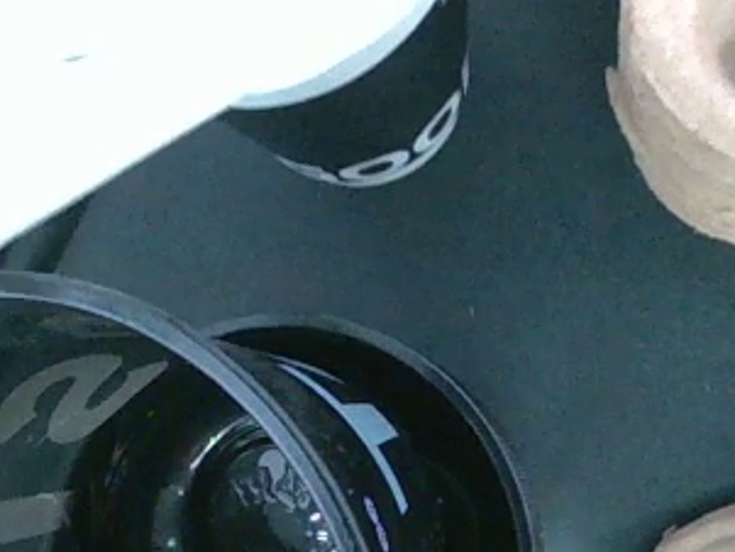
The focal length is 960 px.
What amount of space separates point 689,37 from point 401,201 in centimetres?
13.0

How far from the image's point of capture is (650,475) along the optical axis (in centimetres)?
25.5

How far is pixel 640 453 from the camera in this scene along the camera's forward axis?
256 mm

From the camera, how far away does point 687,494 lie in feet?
0.825

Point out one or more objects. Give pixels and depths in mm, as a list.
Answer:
- coffee cup (284, 521): 186 mm

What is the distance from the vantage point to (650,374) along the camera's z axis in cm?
26.0

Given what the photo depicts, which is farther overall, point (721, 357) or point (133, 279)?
point (133, 279)

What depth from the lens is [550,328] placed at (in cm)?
26.9

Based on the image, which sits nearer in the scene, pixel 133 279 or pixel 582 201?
pixel 582 201

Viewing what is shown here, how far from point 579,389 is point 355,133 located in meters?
0.096

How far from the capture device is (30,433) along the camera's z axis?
152 mm

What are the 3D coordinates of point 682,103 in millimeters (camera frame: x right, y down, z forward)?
(54, -29, 165)

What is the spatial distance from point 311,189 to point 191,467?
5.04 inches

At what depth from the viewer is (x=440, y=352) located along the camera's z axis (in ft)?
0.898

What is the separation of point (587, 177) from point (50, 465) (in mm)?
175

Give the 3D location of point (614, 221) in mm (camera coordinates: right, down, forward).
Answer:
(69, -15, 271)

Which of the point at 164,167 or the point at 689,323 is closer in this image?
the point at 689,323

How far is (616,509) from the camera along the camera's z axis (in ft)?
0.836
